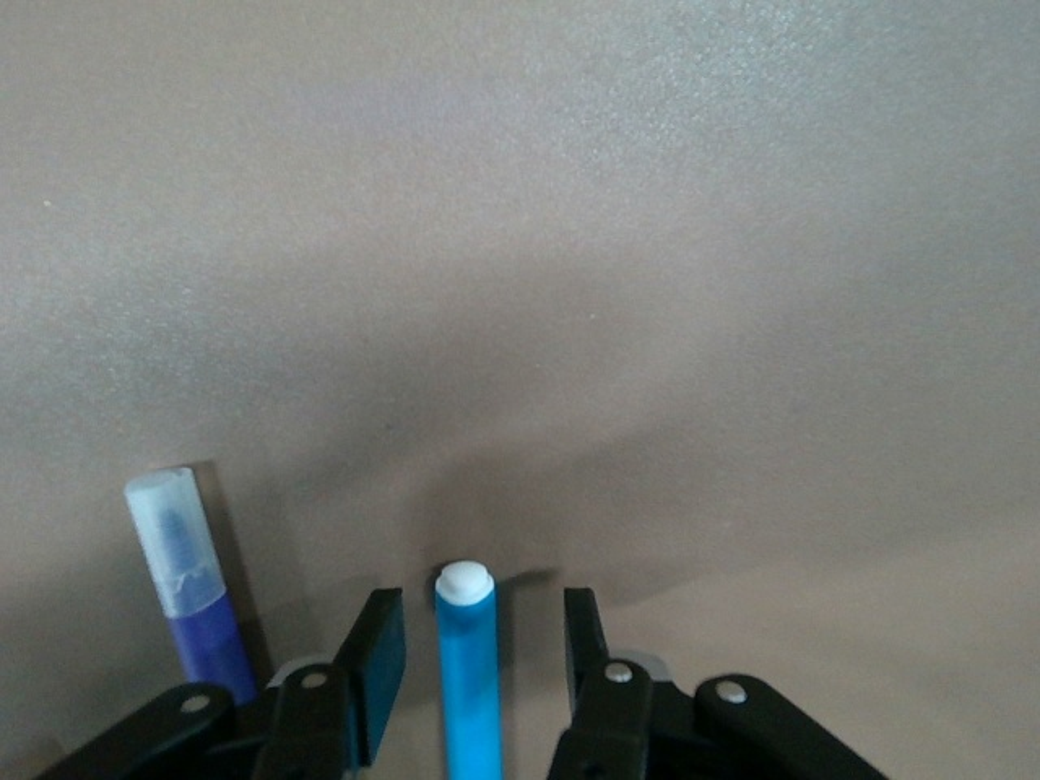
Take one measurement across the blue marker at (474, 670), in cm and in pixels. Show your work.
Actual size ≈ 1.6 cm
Edges: (440, 672), (499, 669)
Apparent size = √((499 − 440)² + (672 − 669)²) = 59 px
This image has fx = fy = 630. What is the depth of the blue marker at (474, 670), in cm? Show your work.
Depth = focal length × actual size ÷ apparent size = 630 × 1.6 ÷ 59 = 17.1 cm
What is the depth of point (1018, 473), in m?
0.17
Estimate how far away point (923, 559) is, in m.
0.17
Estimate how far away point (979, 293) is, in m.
0.15
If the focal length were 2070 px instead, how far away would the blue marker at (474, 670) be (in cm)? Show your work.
Depth = focal length × actual size ÷ apparent size = 2070 × 1.6 ÷ 59 = 56.1 cm
